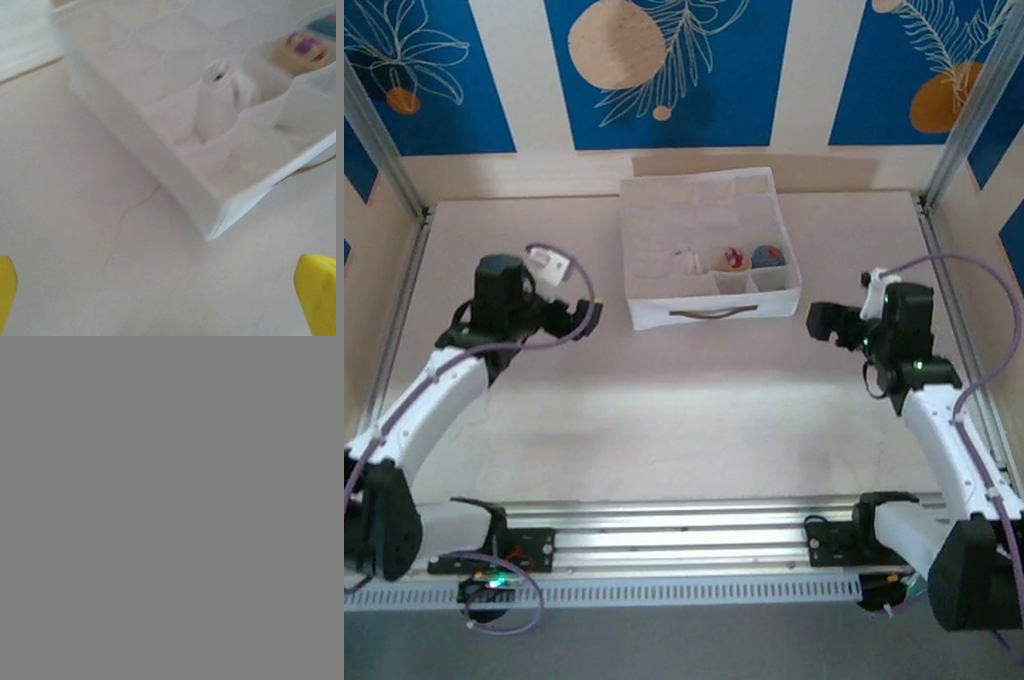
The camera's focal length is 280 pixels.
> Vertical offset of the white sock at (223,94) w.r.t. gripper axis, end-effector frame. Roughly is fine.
up: 15mm
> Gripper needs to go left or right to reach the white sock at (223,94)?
right
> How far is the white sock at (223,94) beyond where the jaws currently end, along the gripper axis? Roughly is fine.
227mm
